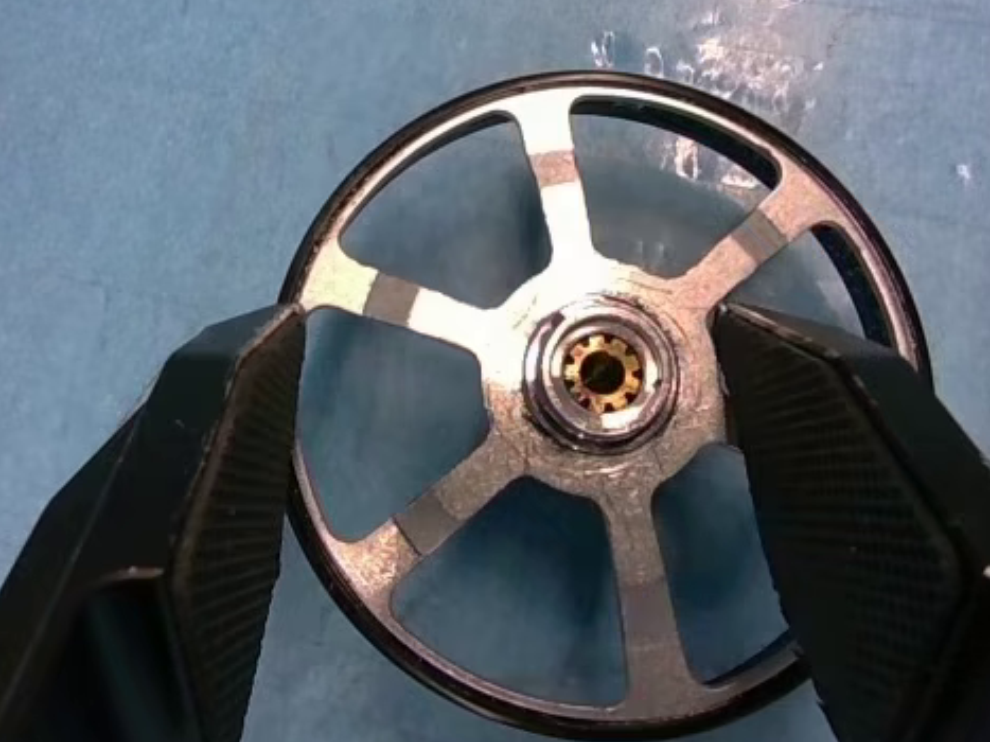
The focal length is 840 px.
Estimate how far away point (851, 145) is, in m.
0.132
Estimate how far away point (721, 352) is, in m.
0.098
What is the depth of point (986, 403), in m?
0.119
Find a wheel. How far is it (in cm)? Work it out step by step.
Position in the image: (600, 380)
Opposite edges: (455, 700), (701, 93)
Size in pixels = sqrt((701 - 455)^2 + (700 - 93)^2) = 655 px
Actual size: about 8.2 cm
Depth = focal length * actual size / size in pixels = 840 * 8.2 / 655 = 10.5 cm
